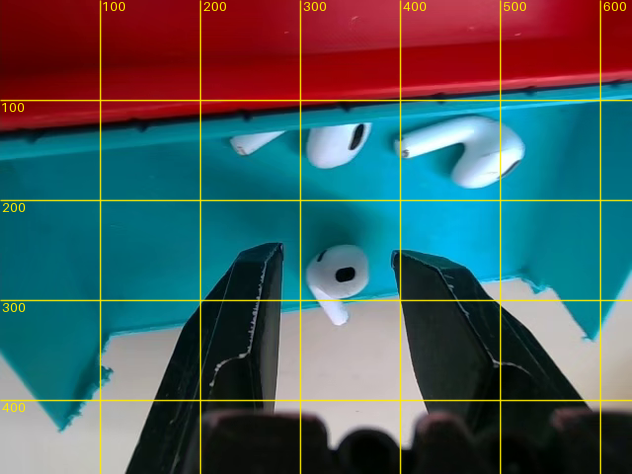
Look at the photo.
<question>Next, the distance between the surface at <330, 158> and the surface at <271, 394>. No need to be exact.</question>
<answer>About 5 cm.</answer>
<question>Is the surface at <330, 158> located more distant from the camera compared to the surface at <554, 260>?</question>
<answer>No.</answer>
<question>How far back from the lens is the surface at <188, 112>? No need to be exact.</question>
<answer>About 6 cm.</answer>
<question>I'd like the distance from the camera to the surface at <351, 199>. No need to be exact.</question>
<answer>About 10 cm.</answer>
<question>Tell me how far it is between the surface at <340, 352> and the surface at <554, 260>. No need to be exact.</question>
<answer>About 7 cm.</answer>
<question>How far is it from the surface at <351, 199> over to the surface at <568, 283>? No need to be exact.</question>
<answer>About 7 cm.</answer>
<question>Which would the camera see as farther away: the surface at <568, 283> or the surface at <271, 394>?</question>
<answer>The surface at <568, 283>.</answer>
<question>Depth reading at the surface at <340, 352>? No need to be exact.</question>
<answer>About 12 cm.</answer>
